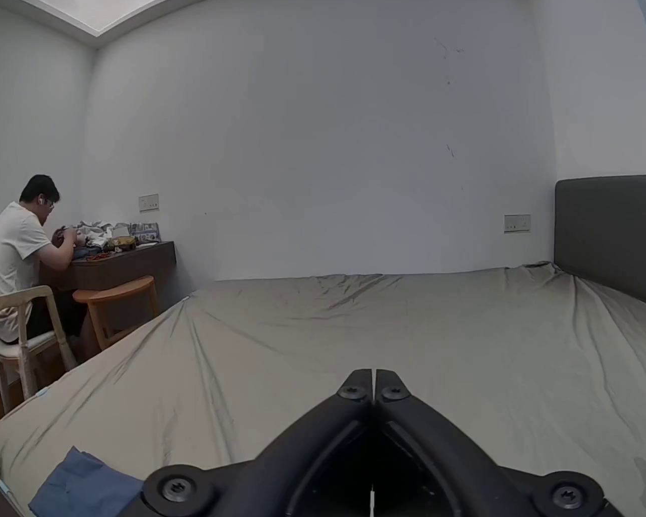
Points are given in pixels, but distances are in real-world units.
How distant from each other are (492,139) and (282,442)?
64.66 inches

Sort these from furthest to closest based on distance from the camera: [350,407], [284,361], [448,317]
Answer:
1. [448,317]
2. [284,361]
3. [350,407]

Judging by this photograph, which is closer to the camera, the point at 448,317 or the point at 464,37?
the point at 448,317

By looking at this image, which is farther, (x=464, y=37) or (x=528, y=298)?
(x=464, y=37)

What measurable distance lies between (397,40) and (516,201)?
1123 mm

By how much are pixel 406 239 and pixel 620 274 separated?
3.495 ft

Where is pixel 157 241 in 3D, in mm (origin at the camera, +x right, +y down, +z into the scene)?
(-1040, -94, 1629)

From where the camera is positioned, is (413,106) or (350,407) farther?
(413,106)

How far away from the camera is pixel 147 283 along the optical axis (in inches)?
49.40

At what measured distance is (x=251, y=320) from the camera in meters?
1.02

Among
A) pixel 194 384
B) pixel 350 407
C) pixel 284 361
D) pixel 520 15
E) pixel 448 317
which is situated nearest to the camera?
pixel 350 407

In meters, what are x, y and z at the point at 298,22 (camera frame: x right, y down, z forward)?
(-0.208, -1.337, 1.280)

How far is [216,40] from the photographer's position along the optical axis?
4.472 ft

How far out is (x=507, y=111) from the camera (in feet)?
3.96

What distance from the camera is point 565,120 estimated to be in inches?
41.11

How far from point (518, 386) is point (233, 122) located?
1.69 meters

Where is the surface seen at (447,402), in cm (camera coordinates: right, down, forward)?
(23.6, 29.3, 49.0)

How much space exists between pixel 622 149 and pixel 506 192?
2.225ft

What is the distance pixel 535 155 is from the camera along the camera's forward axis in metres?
1.22

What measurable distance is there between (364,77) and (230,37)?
0.88m

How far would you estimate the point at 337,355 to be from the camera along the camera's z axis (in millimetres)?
742

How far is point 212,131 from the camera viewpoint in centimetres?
147.3

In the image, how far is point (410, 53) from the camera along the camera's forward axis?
1231 mm
